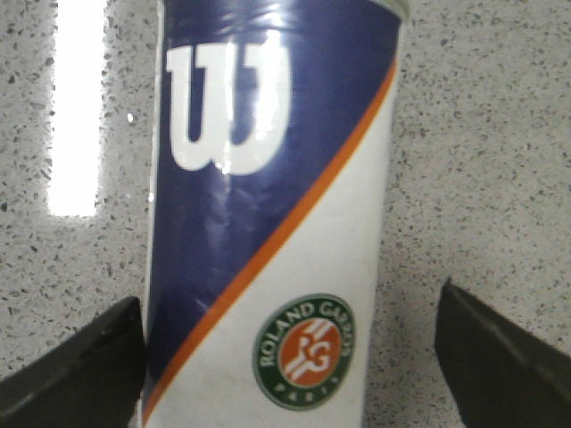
<question>To point the jaws dead-on at the can at 277,89, how much should they move horizontally and vertically in the end effector's frame, in cm? Roughly is fine.</question>
<answer>Left by 0 cm, then up by 6 cm.</answer>
<question>Depth of the can at 277,89 from the viewer, in cm? Roughly is fine.</question>
<answer>10 cm.</answer>
